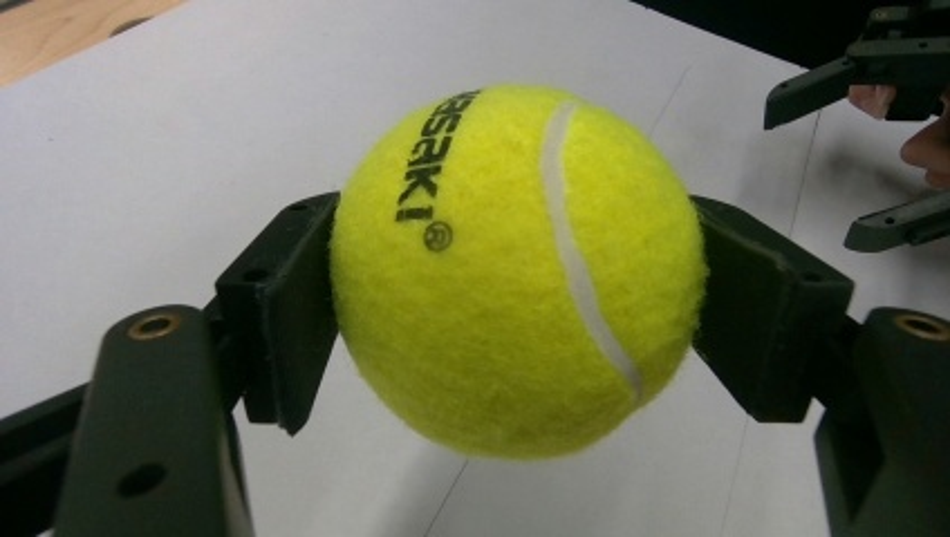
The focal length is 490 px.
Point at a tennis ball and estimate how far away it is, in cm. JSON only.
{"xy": [518, 267], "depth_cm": 7.2}
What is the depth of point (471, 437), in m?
0.081
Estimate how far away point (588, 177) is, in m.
0.075
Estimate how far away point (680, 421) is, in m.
0.195
